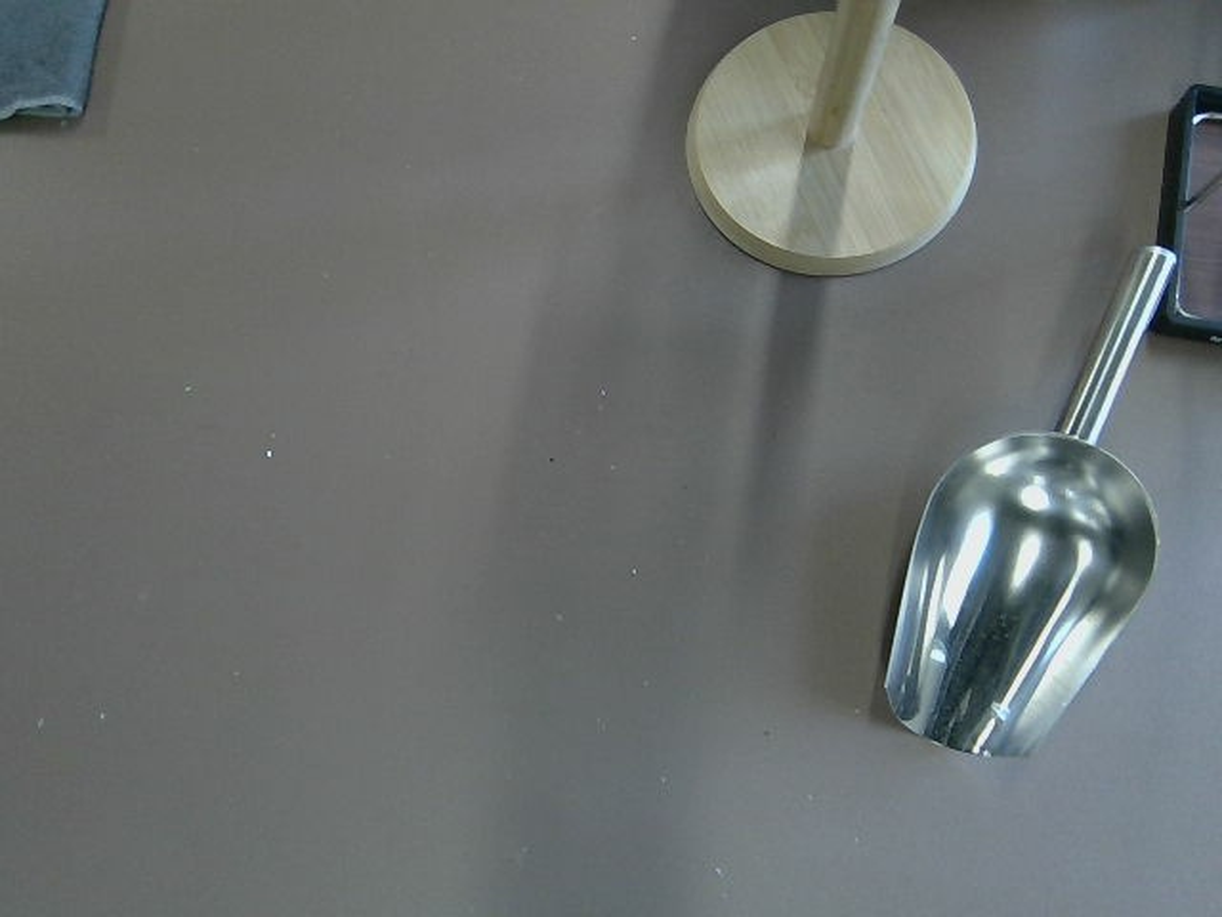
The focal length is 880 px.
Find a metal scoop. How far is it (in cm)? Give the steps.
Location: (1037, 539)
Edges: (979, 449), (1152, 565)
Apparent size = sqrt((1152 - 979)**2 + (565 - 449)**2) = 208 px
Real size ~ 8.5 cm
Distance from the camera = focal length * real size / apparent size = 880 * 8.5 / 208 = 36.0 cm
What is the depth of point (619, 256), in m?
0.471
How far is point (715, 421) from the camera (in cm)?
44.7
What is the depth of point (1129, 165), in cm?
45.8
